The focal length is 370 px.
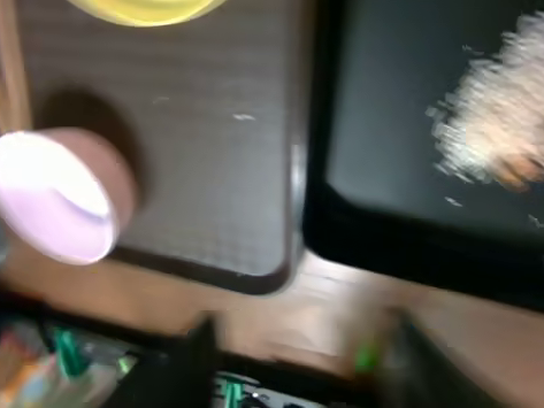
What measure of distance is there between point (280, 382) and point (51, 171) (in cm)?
30.4

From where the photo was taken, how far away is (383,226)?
0.270 metres

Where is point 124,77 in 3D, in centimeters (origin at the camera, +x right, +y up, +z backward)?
(-10.9, 9.4, -28.4)

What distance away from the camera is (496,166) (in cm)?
22.0

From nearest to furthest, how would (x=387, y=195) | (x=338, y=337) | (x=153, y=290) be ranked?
(x=387, y=195)
(x=338, y=337)
(x=153, y=290)

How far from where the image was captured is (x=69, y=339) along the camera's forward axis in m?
0.490

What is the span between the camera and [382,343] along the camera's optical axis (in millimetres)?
334

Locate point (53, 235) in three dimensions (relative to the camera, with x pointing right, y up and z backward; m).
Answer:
(-0.199, -0.028, -0.353)

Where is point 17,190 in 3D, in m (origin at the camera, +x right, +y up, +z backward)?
(-0.222, 0.012, -0.340)

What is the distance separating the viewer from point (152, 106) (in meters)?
0.288

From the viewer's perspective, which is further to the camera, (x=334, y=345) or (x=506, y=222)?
(x=334, y=345)

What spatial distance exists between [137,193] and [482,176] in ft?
0.909

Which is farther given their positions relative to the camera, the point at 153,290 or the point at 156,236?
the point at 153,290

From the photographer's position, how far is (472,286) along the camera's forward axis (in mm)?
235

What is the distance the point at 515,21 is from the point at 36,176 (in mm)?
381

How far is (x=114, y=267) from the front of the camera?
0.412 meters

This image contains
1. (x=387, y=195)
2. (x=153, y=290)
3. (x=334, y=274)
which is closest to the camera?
(x=387, y=195)

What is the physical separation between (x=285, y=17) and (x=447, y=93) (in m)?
0.106

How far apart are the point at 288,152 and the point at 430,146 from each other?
9.6cm

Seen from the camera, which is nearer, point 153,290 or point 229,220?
point 229,220

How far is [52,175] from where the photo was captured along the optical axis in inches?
13.94

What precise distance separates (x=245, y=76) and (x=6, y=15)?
0.642 feet

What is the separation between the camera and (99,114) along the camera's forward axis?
310mm
